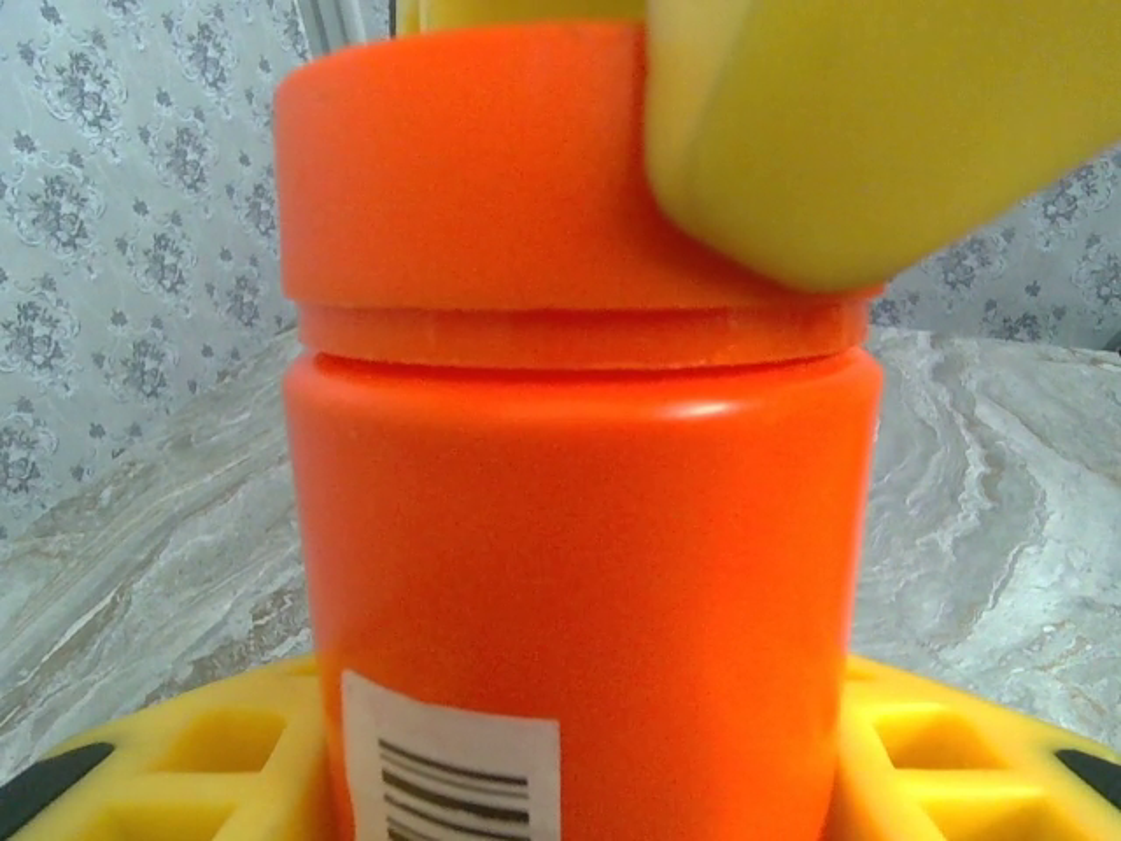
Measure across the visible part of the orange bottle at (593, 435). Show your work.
Real size ≈ 4.7 cm
Edge pixels: (291, 446), (875, 425)
Apparent size = sqrt((875 - 291)^2 + (446 - 425)^2) = 584 px
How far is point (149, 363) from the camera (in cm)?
55.1
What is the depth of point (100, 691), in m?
0.36
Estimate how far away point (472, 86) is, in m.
0.04
